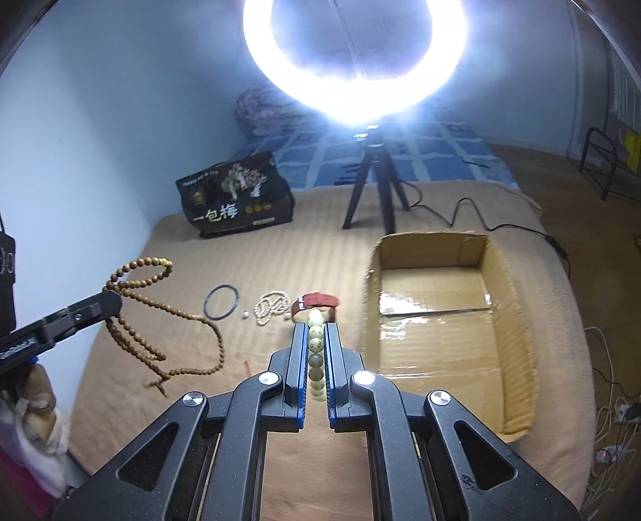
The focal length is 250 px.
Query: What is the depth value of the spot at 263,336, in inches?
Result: 13.3 in, roughly.
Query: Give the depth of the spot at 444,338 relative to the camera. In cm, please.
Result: About 26.2 cm.
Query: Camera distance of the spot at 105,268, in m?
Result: 0.476 m, roughly.
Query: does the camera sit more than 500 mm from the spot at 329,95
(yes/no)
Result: No.
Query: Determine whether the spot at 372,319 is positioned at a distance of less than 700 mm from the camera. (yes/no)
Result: Yes.
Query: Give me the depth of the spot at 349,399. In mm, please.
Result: 72 mm.
